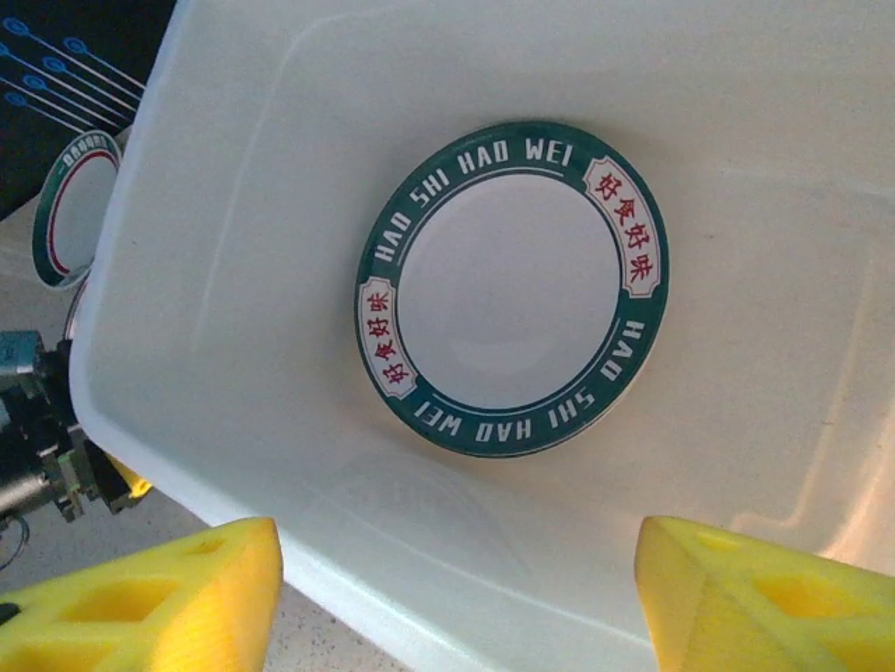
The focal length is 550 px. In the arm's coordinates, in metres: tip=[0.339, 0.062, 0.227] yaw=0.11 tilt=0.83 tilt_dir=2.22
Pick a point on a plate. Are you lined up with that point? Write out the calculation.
Plate: at (511, 294)
Spot straight below the gripper: (662, 492)
Gap right in the image ~ -0.065 m
Gap up in the image ~ 0.106 m
Image right, in the arm's axes = (cos(yaw), sin(yaw)) = (cos(0.11), sin(0.11)) = (0.994, 0.110)
Image up, in the arm's axes = (-sin(yaw), cos(yaw)) = (-0.110, 0.994)
Move = gap right * image right + gap up * image up = -0.065 * (0.994, 0.110) + 0.106 * (-0.110, 0.994) = (-0.076, 0.098) m
Target = tip + move = (0.339, 0.062) + (-0.076, 0.098) = (0.263, 0.160) m
Distance to move = sqrt((-0.076)**2 + 0.098**2) = 0.124 m
Lined up (within 0.02 m)? 0.124 >= 0.02, so no
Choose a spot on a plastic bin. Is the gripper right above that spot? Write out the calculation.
Plastic bin: at (287, 112)
Spot straight below the gripper: (662, 492)
Gap right in the image ~ -0.147 m
Gap up in the image ~ 0.192 m
Image right, in the arm's axes = (cos(yaw), sin(yaw)) = (cos(0.11), sin(0.11)) = (0.994, 0.110)
Image up, in the arm's axes = (-sin(yaw), cos(yaw)) = (-0.110, 0.994)
Move = gap right * image right + gap up * image up = -0.147 * (0.994, 0.110) + 0.192 * (-0.110, 0.994) = (-0.167, 0.175) m
Target = tip + move = (0.339, 0.062) + (-0.167, 0.175) = (0.172, 0.237) m
Distance to move = sqrt((-0.167)**2 + 0.175**2) = 0.242 m
Lined up (within 0.02 m)? 0.242 >= 0.02, so no
